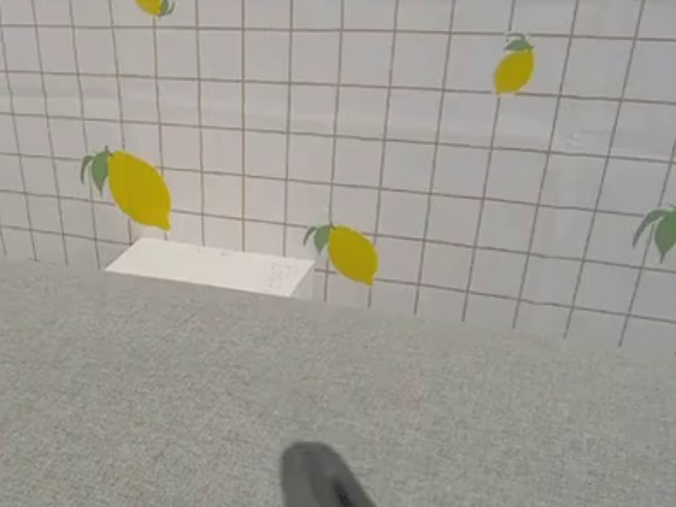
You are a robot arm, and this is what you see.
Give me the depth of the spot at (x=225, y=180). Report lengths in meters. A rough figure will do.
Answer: 0.97 meters from the camera.
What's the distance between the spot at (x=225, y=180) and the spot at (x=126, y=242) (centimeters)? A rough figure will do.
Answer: They're about 16 centimeters apart.
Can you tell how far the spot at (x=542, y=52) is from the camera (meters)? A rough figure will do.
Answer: It's roughly 0.84 meters from the lens.
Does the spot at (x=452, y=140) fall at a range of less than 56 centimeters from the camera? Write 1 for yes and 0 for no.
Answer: 0
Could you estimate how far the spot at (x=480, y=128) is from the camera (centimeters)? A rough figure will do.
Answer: Approximately 88 centimeters.
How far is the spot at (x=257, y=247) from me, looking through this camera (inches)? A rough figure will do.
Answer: 39 inches or so.
